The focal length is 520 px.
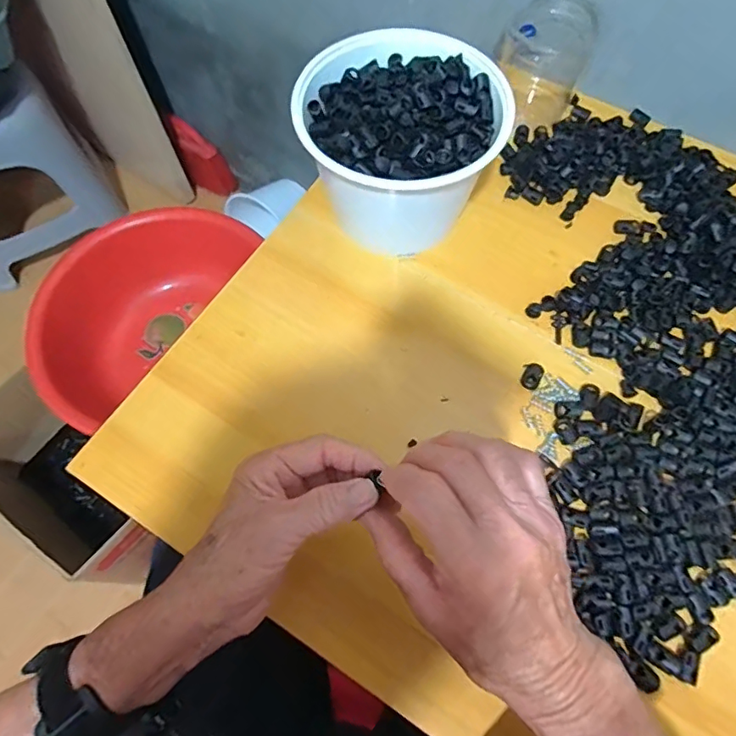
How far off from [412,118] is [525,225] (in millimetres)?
160

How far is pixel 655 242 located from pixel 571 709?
395mm

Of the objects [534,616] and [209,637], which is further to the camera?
[209,637]

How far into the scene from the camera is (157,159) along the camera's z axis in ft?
3.579

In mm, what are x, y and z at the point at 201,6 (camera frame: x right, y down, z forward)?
(-254, -552, 793)

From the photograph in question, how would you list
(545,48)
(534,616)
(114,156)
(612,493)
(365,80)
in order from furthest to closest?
(114,156) > (545,48) > (365,80) > (612,493) > (534,616)

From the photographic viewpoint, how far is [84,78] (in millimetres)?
962

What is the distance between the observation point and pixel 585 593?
0.357m

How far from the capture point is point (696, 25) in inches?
22.60

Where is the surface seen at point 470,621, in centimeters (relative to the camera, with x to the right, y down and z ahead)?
(4.6, 11.5, 23.5)

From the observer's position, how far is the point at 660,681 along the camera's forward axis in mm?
339

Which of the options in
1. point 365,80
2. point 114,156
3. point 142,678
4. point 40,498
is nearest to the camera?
point 142,678

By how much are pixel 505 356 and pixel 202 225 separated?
56.4 centimetres

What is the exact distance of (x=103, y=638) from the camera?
275 millimetres

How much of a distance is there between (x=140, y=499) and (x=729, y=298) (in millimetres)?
509

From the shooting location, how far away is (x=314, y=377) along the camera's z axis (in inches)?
16.76

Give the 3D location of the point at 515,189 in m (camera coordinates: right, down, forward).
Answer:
(0.142, -0.172, 0.502)

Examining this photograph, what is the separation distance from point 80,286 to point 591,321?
0.667m

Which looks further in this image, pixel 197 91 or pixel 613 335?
pixel 197 91

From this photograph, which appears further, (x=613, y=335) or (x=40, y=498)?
(x=40, y=498)

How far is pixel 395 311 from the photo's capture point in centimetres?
44.8

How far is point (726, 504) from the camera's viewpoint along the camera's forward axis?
15.00 inches
